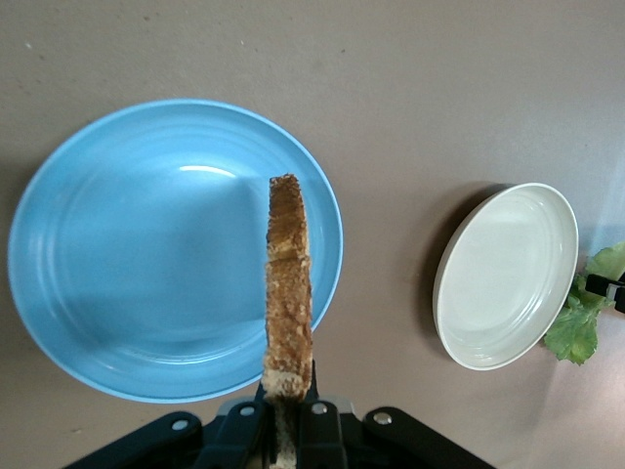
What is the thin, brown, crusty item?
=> A slice of bread
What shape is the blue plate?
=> The blue plate is round.
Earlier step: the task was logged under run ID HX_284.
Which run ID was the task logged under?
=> The task was logged under run ID HX_284.
I'm trying to figure out if pixel (137, 211) or the cream plate located at (507, 276) is closer to the camera. Which?
=> Pixel (137, 211).
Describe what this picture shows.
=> A gripper holds a slice of bread near a blue plate, with a white dish and a piece of leafy green held by another gripper to the right.
